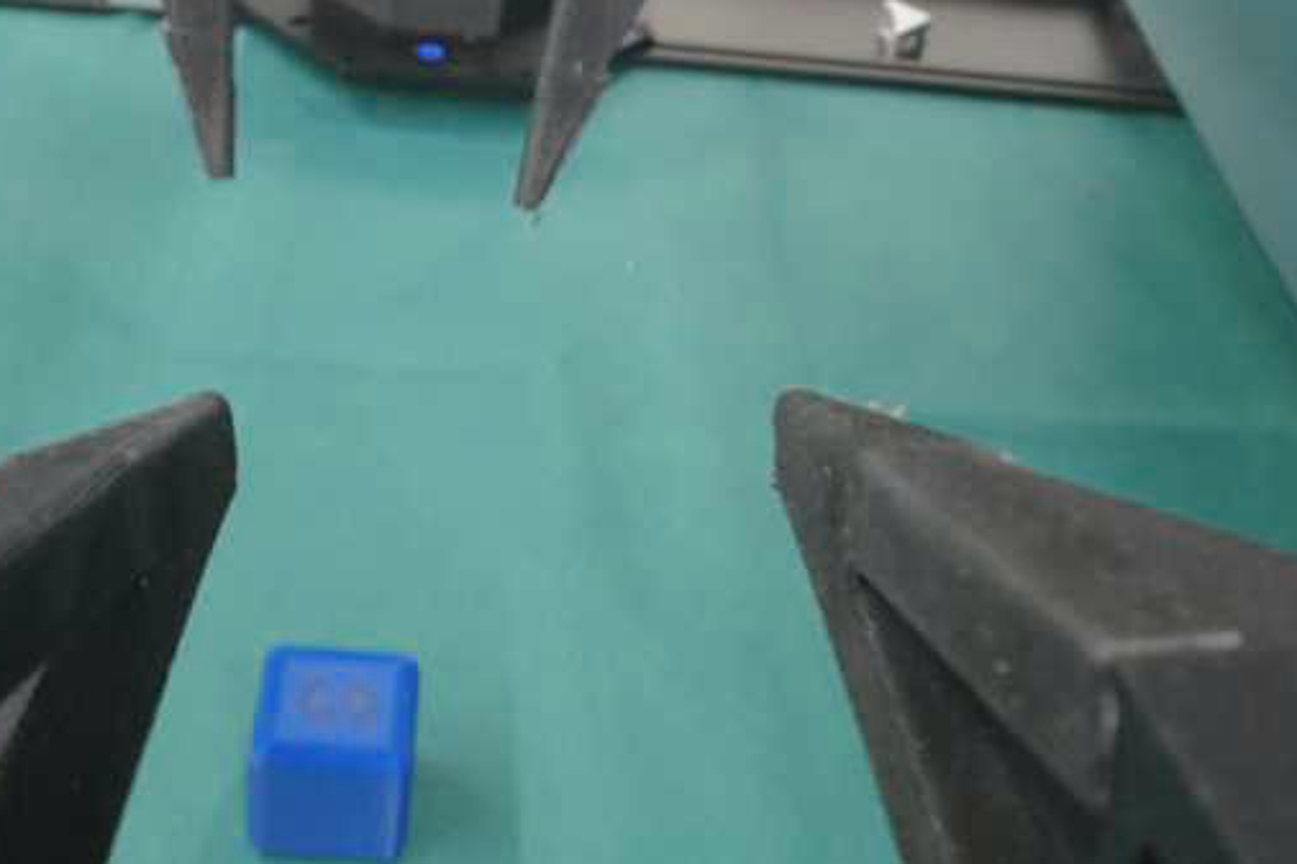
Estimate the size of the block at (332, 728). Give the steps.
True span: about 5.1 cm
Opposite edges: (326, 858), (337, 650)
Span in the image = sqrt((337 - 326)^2 + (858 - 650)^2) = 208 px
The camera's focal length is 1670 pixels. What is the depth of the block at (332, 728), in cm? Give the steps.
Depth = focal length * true span / span in the image = 1670 * 5.1 / 208 = 40.9 cm
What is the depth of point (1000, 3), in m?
0.829
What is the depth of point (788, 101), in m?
0.740
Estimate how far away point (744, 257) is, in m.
0.653
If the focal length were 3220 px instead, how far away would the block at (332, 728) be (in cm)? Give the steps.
Depth = focal length * true span / span in the image = 3220 * 5.1 / 208 = 79.0 cm
